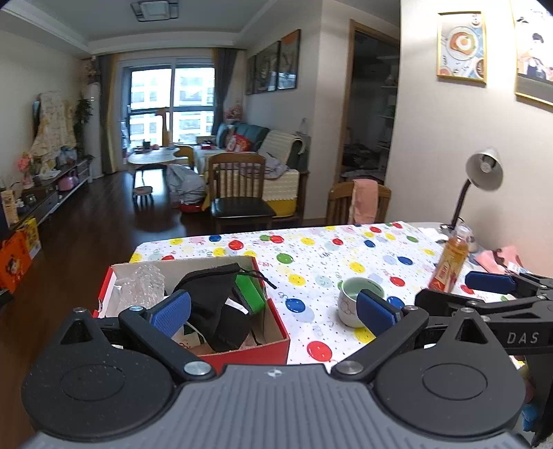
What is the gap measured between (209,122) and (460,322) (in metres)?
5.144

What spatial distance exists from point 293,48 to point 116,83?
10.917 feet

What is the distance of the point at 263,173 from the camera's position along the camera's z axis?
76.74 inches

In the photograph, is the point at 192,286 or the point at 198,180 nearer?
the point at 192,286

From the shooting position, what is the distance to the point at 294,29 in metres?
2.138

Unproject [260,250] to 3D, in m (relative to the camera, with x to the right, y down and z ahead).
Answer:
(-0.036, 0.054, 0.698)

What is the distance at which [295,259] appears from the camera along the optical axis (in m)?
0.671

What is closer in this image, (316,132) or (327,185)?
(316,132)

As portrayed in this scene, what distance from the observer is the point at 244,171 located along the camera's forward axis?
6.421ft

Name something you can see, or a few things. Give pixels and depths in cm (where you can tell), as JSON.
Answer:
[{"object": "white cup", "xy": [347, 308], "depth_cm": 44.0}, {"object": "green soft block", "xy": [251, 294], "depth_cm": 38.8}, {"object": "dotted tablecloth", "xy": [328, 256], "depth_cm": 69.7}, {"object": "red cardboard box", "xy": [277, 340]}, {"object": "pink cloth", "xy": [498, 259]}, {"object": "orange drink bottle", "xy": [449, 263], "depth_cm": 50.9}]

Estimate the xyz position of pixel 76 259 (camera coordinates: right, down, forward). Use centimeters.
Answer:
(-164.6, 24.1, 169.4)

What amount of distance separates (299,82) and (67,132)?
3312 mm

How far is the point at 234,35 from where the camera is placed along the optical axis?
3.306 meters

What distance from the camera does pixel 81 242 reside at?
193.4 centimetres

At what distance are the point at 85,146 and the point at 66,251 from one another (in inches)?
104.02

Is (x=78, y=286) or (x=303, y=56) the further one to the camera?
(x=303, y=56)

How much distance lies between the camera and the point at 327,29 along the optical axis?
175.9cm

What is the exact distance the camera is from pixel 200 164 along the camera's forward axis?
3.257 metres
